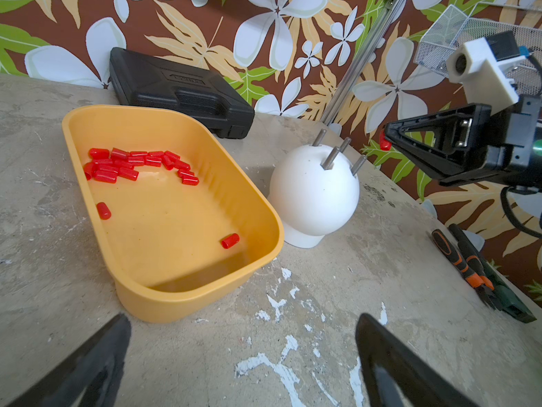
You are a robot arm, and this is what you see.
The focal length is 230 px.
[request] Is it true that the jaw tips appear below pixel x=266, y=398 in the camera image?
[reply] no
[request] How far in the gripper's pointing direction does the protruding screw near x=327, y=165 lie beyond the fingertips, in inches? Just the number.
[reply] 7.8
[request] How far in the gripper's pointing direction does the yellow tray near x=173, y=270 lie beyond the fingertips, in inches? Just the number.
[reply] 4.4
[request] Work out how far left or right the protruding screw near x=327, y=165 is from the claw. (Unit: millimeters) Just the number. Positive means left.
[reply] -96
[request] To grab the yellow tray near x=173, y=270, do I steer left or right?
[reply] left
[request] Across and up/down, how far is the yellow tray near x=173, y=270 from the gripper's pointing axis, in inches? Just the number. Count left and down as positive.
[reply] (2.8, 3.0)
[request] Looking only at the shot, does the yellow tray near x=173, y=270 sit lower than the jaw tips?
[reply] no
